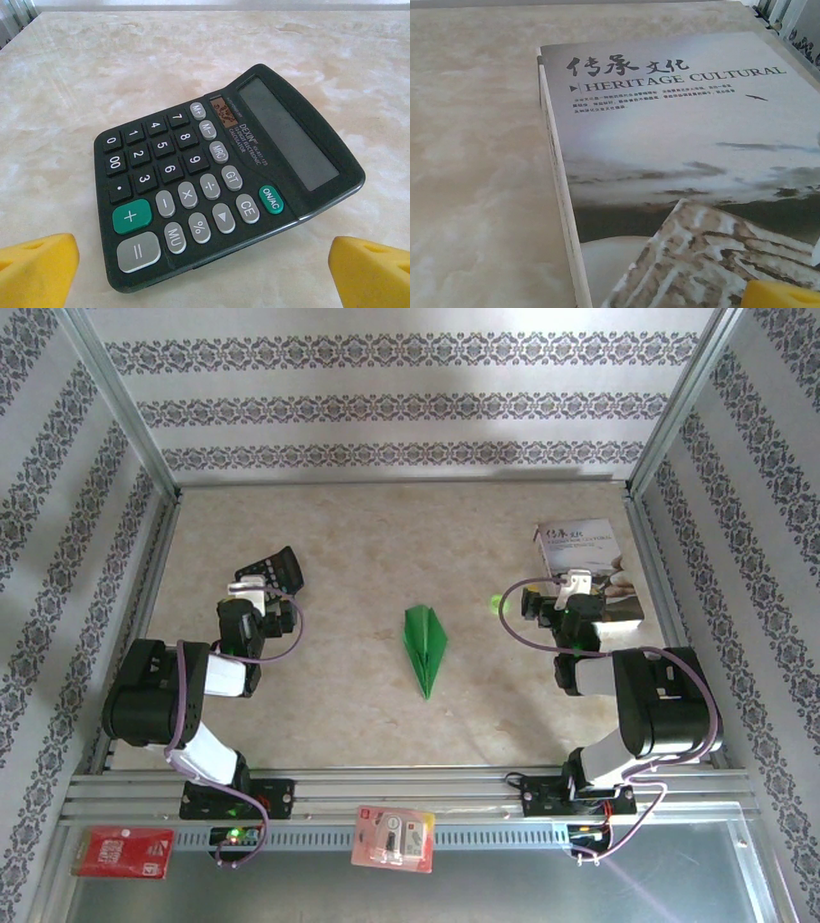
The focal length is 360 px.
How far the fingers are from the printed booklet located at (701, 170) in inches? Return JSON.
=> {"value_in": 4.5}
